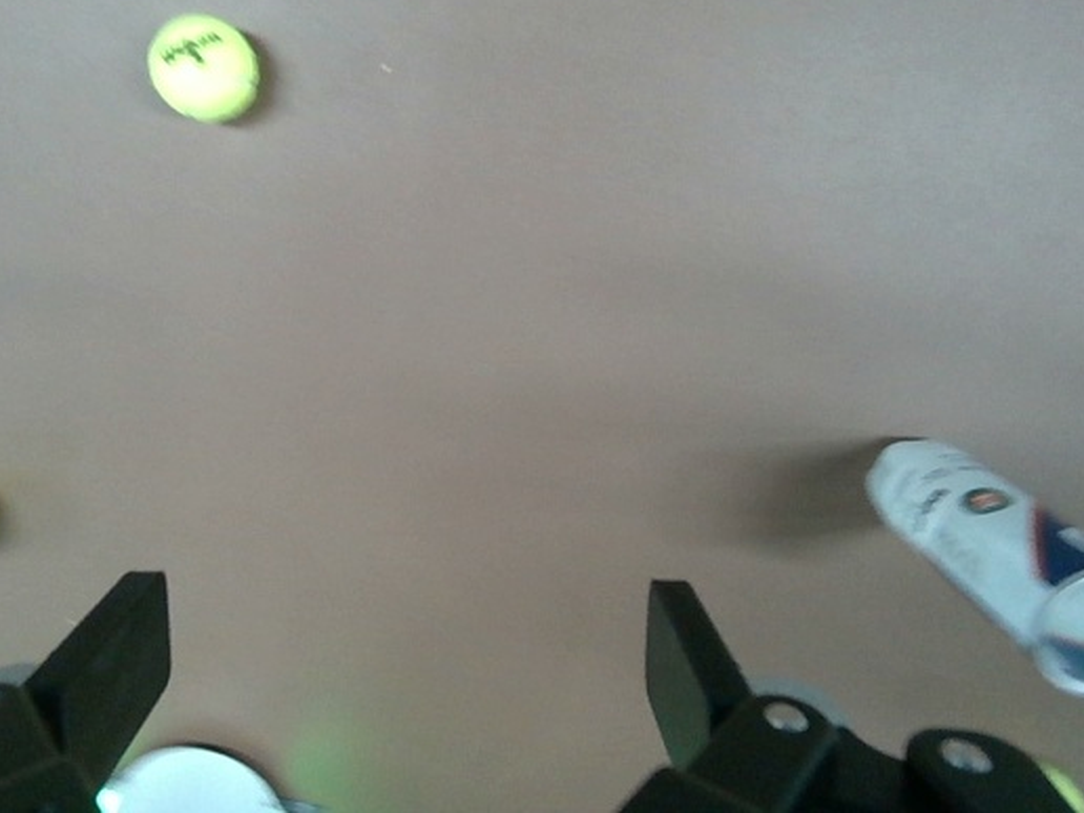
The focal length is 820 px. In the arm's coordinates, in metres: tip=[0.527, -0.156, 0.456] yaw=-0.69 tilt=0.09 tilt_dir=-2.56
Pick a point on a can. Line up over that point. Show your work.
Can: pixel (1049, 582)
Where the gripper would land: (463, 291)
Error right in the image: about 0.323 m
Error up in the image: about -0.140 m
Image right, in the arm's axes = (cos(yaw), sin(yaw)) = (cos(-0.69), sin(-0.69)) = (0.771, -0.637)
Image up, in the arm's axes = (-sin(yaw), cos(yaw)) = (0.637, 0.771)
Move = error right * image right + error up * image up = 0.323 * (0.771, -0.637) + (-0.140) * (0.637, 0.771) = (0.160, -0.314) m
Goal = tip + move = (0.527, -0.156) + (0.160, -0.314) = (0.687, -0.470) m
Length of the move = sqrt(0.160^2 + (-0.314)^2) = 0.352 m
Lined up to begin with (within 0.02 m)? 0.352 >= 0.02, so no
